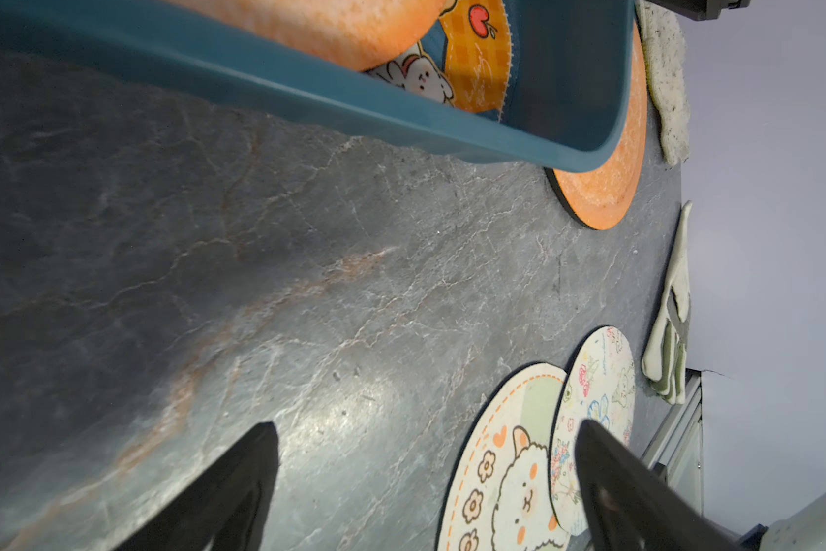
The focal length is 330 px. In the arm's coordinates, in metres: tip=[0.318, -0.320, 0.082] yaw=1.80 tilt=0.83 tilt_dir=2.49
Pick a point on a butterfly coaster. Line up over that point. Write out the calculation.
Butterfly coaster: at (601, 371)
Spot straight below the gripper: (322, 380)
Gap right in the picture: about 0.274 m
Gap up in the picture: about -0.051 m (measured in the arm's xy plane; from this camera angle, the point appears above the landing spot)
Picture right, in the arm's axes = (cos(yaw), sin(yaw)) = (cos(1.80), sin(1.80)) = (-0.227, 0.974)
Picture up, in the arm's axes = (-sin(yaw), cos(yaw)) = (-0.974, -0.227)
Move = gap right * picture right + gap up * picture up = 0.274 * (-0.227, 0.974) + (-0.051) * (-0.974, -0.227) = (-0.013, 0.278) m
Goal = tip + move = (0.318, -0.320) + (-0.013, 0.278) = (0.305, -0.042) m
Distance to move = sqrt((-0.013)^2 + 0.278^2) = 0.278 m
Lined up to begin with (within 0.02 m)? 0.278 >= 0.02, so no
